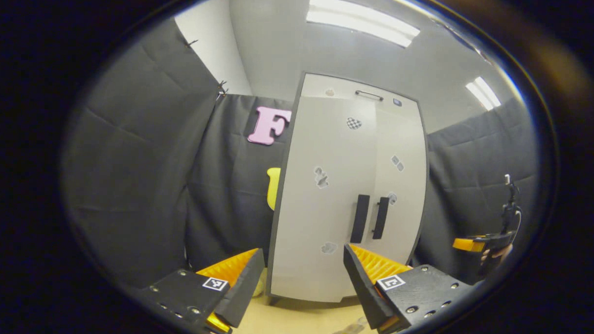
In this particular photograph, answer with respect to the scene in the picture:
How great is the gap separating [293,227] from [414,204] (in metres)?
0.461

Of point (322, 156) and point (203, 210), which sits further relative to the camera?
point (203, 210)

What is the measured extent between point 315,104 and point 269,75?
7.376 ft

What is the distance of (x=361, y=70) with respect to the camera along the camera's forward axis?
172.4cm

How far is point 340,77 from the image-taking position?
0.557 m

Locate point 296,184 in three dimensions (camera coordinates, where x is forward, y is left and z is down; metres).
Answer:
(0.459, 0.002, 0.057)

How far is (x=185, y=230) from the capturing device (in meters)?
0.745

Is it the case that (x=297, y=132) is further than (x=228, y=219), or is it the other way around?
(x=228, y=219)

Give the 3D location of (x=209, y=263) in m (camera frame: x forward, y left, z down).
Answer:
(0.747, 0.605, 0.737)

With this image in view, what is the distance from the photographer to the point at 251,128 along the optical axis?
1.058 m

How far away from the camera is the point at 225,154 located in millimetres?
969

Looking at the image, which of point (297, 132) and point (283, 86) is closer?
point (297, 132)

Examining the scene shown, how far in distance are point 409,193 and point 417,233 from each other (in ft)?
0.642

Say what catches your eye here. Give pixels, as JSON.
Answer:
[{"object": "coaster-like disc", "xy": [345, 333]}, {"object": "wooden table", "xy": [293, 324]}]

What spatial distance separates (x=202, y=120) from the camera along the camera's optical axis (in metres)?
0.946

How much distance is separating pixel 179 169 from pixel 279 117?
80.8cm

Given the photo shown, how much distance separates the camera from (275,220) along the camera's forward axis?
448 millimetres

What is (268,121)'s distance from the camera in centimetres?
109.1
